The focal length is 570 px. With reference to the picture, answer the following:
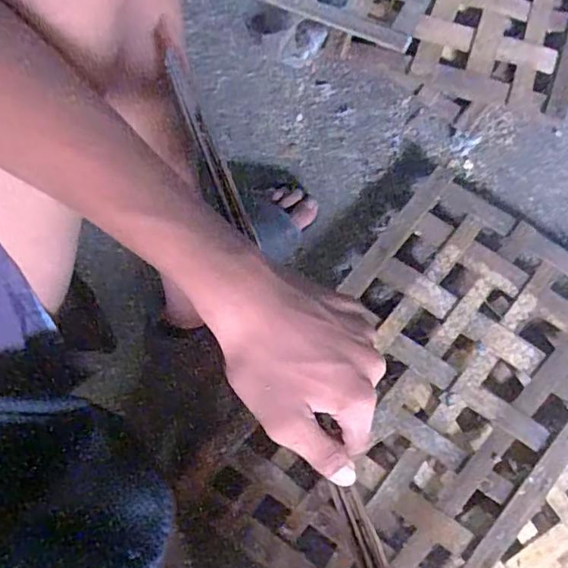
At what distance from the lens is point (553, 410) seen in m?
0.67

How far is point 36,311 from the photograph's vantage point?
398 millimetres

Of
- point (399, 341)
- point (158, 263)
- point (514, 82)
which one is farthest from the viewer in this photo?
point (514, 82)

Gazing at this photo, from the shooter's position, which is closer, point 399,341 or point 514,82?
point 399,341

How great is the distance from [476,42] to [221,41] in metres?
0.36

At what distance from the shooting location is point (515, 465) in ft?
2.17

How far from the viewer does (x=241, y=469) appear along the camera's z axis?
0.69 metres

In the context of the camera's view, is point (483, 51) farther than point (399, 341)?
Yes

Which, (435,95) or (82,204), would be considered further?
(435,95)

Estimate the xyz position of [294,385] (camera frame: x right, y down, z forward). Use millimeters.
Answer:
(6, 57, 311)

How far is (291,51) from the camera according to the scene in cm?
85.1

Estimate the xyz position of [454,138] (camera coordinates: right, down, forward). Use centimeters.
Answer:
(23.9, -20.2, 81.2)

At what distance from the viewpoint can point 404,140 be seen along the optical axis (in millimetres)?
820

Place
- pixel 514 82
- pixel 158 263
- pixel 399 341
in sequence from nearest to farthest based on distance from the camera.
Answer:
pixel 158 263
pixel 399 341
pixel 514 82

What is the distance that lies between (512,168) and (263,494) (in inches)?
21.81

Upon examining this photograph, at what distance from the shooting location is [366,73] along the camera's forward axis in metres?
0.84

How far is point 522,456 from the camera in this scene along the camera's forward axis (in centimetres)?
65.7

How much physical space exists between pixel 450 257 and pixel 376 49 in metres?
0.32

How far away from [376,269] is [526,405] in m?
0.25

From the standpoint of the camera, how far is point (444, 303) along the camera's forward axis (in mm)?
718

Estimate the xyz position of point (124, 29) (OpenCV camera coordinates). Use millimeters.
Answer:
(-111, -177, 427)

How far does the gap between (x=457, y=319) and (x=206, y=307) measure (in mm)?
481

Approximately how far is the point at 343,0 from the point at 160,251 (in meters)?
0.67
